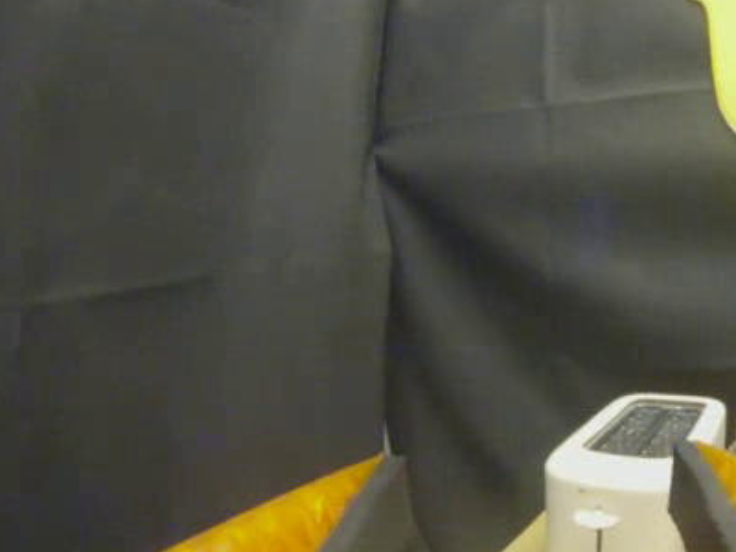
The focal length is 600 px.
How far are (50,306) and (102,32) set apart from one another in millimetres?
355

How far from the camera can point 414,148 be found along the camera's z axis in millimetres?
884

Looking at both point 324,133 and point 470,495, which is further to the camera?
point 470,495

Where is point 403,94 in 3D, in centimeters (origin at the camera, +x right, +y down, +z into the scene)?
(4.9, -32.5, 89.5)

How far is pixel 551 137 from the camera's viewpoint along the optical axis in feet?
2.518

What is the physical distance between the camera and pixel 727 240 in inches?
24.95

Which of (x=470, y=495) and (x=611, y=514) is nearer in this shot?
(x=611, y=514)

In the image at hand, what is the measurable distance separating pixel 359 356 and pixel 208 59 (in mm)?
508

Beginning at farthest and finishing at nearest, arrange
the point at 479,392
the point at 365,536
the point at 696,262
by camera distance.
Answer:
the point at 479,392
the point at 696,262
the point at 365,536

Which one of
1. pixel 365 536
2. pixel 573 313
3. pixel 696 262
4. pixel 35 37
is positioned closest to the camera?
pixel 365 536

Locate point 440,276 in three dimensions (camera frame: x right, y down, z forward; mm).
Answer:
(109, 2, 884)

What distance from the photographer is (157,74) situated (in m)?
0.655

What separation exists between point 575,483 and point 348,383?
44.3 centimetres

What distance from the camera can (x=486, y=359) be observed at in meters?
0.874

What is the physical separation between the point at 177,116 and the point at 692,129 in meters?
0.653

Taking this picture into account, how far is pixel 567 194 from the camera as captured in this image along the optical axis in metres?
0.759

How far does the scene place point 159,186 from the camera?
661 millimetres

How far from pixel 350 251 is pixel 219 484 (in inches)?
16.37

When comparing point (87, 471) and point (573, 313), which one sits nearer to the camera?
point (87, 471)

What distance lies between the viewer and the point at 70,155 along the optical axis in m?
0.587

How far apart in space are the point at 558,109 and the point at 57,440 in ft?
2.622

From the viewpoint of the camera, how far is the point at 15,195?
544 mm

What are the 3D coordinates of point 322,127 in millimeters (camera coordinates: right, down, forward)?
(-71, -239, 831)
